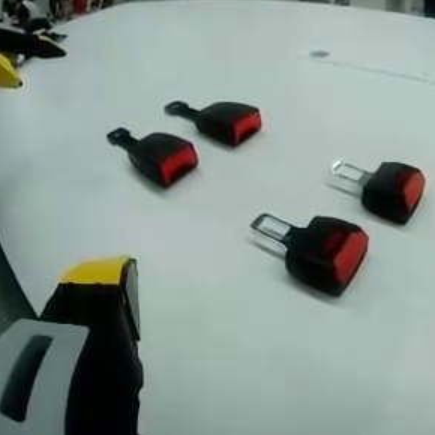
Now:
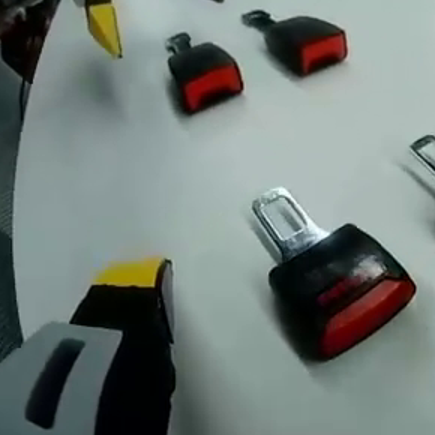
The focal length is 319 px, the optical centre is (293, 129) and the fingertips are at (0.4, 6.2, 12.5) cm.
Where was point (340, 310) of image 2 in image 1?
[337, 254]
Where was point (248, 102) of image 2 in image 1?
[204, 172]
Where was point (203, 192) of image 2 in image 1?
[207, 234]
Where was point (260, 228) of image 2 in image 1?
[259, 241]
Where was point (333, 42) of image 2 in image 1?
[253, 117]
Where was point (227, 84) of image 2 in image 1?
[188, 160]
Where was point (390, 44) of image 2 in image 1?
[286, 111]
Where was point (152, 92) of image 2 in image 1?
[122, 178]
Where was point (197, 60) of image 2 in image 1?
[159, 146]
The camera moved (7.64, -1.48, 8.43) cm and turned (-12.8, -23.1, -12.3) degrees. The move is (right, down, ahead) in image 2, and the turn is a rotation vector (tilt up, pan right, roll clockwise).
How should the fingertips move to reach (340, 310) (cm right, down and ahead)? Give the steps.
Match in image 1: (337, 254)
Lens distortion: large, but it has little effect on this depth
Corrected for the turn = (337, 254) rotated by (12.8, 23.1, 12.3) degrees = (451, 209)
Disparity in x = 451 - 340 = 111 px
Pixels from centre = 451 - 293 = 158 px
Depth = (focal length · move right - pixels from centre · move ahead) / disparity = (319 · 7.64 - 158 · 8.43) / 111 = (2437.16 - 1331.94) / 111 = 1105.22 / 111 = 10.0 cm
Right of the camera ≈ 1.7 cm
Down from the camera ≈ 6.5 cm
Offset = (right, down, depth) - fingertips = (1.7, 6.5, 10.0) - (0.4, 6.2, 12.5) = (1.3, 0.3, -2.5) cm
Is that point where the fingertips would close? maybe
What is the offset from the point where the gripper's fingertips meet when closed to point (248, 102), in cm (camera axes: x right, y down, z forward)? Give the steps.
Match in image 1: (204, 172)
Lens distortion: small
Corrected for the turn = (204, 172) rotated by (12.8, 23.1, 12.3) degrees = (335, 94)
Disparity in x = 335 - 248 = 87 px
Pixels from centre = 335 - 293 = 42 px
Depth = (focal length · move right - pixels from centre · move ahead) / disparity = (319 · 7.64 - 42 · 8.43) / 87 = (2437.16 - 354.06) / 87 = 2083.1 / 87 = 23.9 cm
Right of the camera = (x - centre x) · depth / focal length = (248 - 293) · 23.9 / 319 = -3.4 cm
Down from the camera = (y - centre y) · depth / focal length = (102 - 129) · 23.9 / 319 = -2.0 cm
Offset = (right, down, depth) - fingertips = (-3.4, -2.0, 23.9) - (0.4, 6.2, 12.5) = (-3.8, -8.2, 11.4) cm
Is that point where the fingertips would close? no
